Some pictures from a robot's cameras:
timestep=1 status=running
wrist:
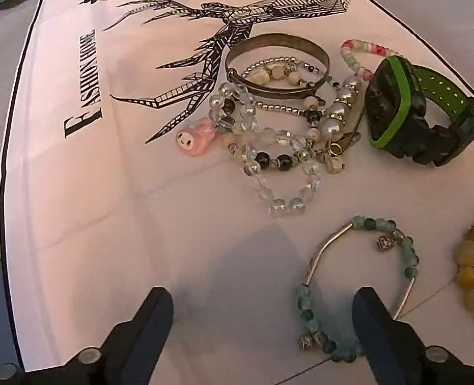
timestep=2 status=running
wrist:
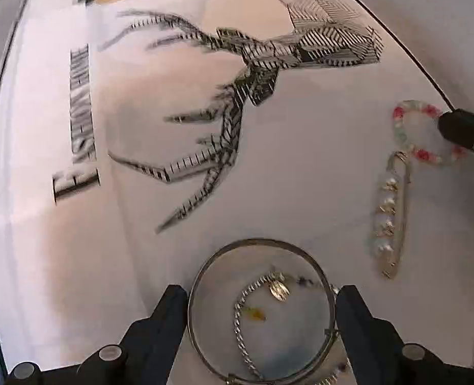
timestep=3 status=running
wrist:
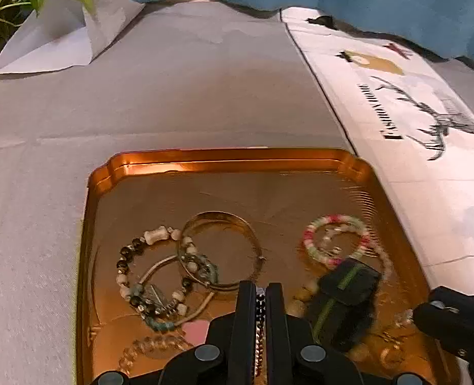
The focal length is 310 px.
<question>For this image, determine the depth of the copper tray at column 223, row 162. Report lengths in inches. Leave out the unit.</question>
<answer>10.9</answer>
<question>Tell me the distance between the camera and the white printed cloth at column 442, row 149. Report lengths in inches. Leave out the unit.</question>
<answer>13.6</answer>
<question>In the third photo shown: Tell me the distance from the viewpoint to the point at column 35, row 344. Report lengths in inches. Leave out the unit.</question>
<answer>6.5</answer>
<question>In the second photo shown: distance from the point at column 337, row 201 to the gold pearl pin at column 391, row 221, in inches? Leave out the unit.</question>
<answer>1.2</answer>
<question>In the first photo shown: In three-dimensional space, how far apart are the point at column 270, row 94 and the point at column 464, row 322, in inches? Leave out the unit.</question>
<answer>6.1</answer>
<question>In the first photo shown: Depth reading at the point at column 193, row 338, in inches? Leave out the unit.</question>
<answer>4.5</answer>
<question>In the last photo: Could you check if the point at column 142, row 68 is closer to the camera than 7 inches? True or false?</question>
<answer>False.</answer>
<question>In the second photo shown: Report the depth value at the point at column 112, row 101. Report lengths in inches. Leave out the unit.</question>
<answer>6.8</answer>
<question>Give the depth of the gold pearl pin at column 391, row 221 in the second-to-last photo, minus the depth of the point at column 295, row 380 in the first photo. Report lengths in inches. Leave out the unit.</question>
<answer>1.7</answer>
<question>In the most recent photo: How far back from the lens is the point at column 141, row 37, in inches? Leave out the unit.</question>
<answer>17.7</answer>
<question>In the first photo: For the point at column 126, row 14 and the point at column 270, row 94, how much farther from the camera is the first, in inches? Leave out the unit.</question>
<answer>2.7</answer>
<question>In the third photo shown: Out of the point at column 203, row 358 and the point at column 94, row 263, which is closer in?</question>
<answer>point at column 203, row 358</answer>
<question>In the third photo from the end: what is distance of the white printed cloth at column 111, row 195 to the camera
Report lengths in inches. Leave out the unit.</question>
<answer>5.9</answer>
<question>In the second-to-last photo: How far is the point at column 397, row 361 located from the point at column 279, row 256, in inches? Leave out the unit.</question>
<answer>3.0</answer>
